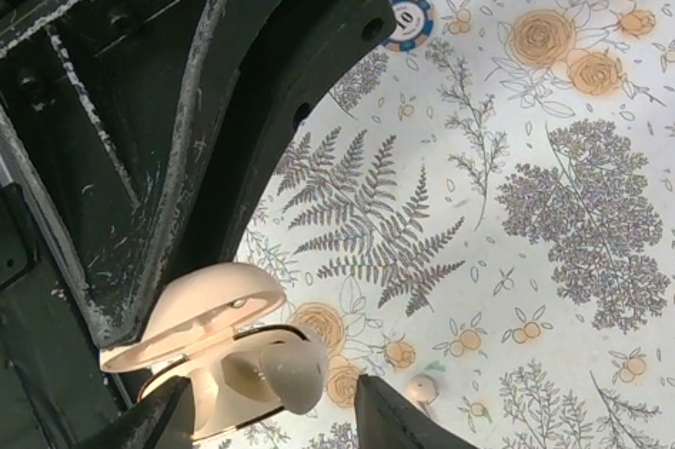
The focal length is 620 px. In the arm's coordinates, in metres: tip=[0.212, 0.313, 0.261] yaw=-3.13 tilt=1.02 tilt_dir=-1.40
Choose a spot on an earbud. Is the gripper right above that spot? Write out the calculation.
Earbud: pixel (273, 374)
Going straight down, the gripper lands at: (281, 386)
Error right in the image ≈ -0.002 m
Error up in the image ≈ 0.004 m
Image right, in the arm's axes = (cos(yaw), sin(yaw)) = (cos(-3.13), sin(-3.13)) = (-1.000, -0.012)
Image up, in the arm's axes = (-sin(yaw), cos(yaw)) = (0.012, -1.000)
Move = error right * image right + error up * image up = -0.002 * (-1.000, -0.012) + 0.004 * (0.012, -1.000) = (0.002, -0.004) m
Target = tip + move = (0.212, 0.313) + (0.002, -0.004) = (0.214, 0.309) m
Length of the move = sqrt(0.002^2 + (-0.004)^2) = 0.004 m
Lined up (within 0.02 m)? 0.004 < 0.02, so yes
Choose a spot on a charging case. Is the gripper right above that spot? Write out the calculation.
Charging case: pixel (231, 292)
Going straight down, the gripper lands at: (281, 386)
Error right in the image ≈ -0.009 m
Error up in the image ≈ 0.023 m
Image right, in the arm's axes = (cos(yaw), sin(yaw)) = (cos(-3.13), sin(-3.13)) = (-1.000, -0.012)
Image up, in the arm's axes = (-sin(yaw), cos(yaw)) = (0.012, -1.000)
Move = error right * image right + error up * image up = -0.009 * (-1.000, -0.012) + 0.023 * (0.012, -1.000) = (0.009, -0.023) m
Target = tip + move = (0.212, 0.313) + (0.009, -0.023) = (0.221, 0.290) m
Length of the move = sqrt(0.009^2 + (-0.023)^2) = 0.025 m
Lined up (within 0.02 m)? 0.025 >= 0.02, so no
